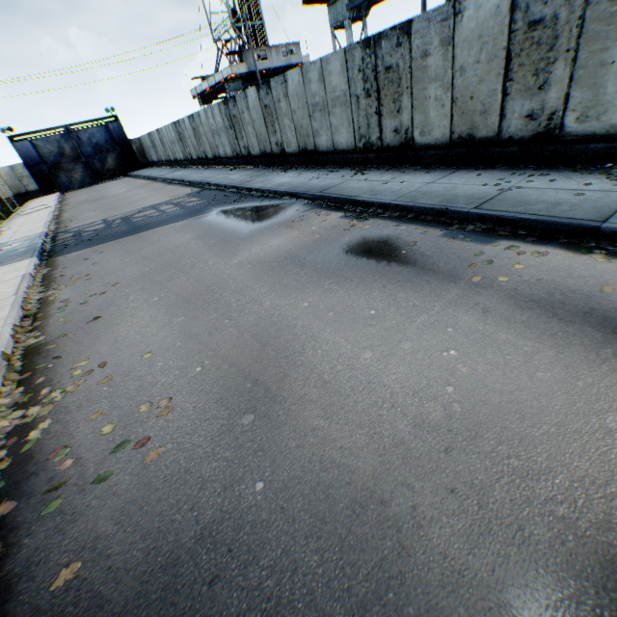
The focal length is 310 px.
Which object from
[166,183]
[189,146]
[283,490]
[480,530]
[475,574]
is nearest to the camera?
[475,574]

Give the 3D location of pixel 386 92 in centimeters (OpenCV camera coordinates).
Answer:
(229, -638, 909)

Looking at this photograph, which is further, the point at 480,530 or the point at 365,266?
the point at 365,266

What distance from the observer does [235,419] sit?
3016 millimetres

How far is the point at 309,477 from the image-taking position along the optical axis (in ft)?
7.86

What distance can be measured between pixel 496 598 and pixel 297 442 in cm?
155

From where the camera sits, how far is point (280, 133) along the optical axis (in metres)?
14.2

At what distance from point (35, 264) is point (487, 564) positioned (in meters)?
12.2

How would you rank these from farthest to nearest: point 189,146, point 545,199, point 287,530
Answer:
point 189,146 → point 545,199 → point 287,530

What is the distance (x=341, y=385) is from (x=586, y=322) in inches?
101

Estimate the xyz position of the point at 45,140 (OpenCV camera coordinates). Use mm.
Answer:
(-29033, -18592, 34094)

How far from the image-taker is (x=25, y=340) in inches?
214

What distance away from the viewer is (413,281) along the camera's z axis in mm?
4438

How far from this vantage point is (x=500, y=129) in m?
7.23

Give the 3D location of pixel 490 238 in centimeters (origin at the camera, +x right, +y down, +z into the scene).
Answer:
(296, -114, 502)

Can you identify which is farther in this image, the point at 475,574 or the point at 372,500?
the point at 372,500

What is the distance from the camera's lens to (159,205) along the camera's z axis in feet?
47.4

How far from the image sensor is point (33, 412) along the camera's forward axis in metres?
3.76

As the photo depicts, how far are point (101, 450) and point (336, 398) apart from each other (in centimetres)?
238

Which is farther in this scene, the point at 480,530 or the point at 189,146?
the point at 189,146

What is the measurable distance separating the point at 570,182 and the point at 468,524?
6593 millimetres

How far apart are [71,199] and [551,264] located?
34542 mm

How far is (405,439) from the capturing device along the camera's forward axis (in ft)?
8.18
